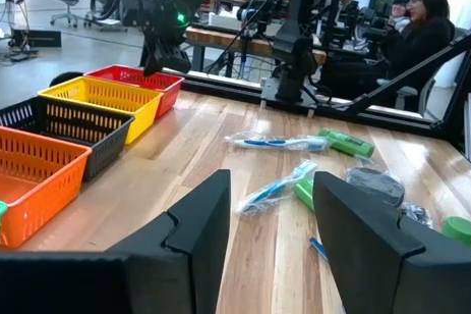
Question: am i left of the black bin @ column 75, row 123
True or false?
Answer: False

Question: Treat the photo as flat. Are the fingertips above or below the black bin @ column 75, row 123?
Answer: Below

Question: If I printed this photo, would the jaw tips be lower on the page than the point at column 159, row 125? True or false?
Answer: True

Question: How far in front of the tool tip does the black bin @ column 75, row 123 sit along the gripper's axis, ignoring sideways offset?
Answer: 348 mm

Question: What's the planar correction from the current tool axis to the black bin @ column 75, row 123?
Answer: Left by 252 mm and down by 91 mm

